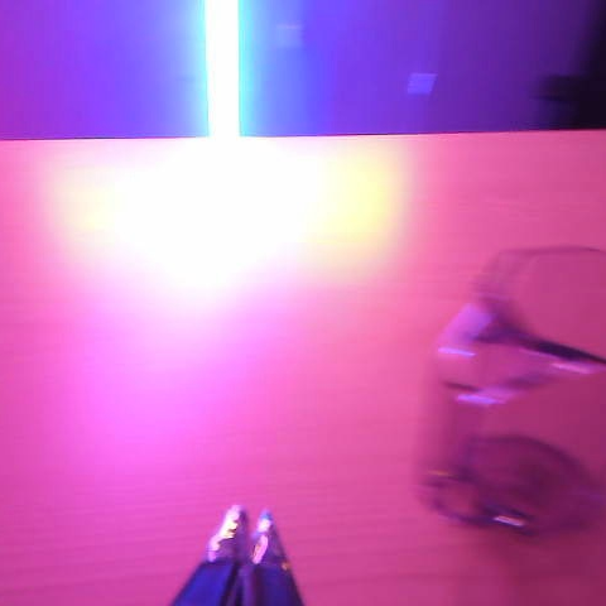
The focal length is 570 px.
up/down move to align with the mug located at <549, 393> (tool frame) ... 37 millimeters down
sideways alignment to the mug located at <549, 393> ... 87 millimeters to the right
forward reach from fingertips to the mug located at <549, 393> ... 86 millimeters
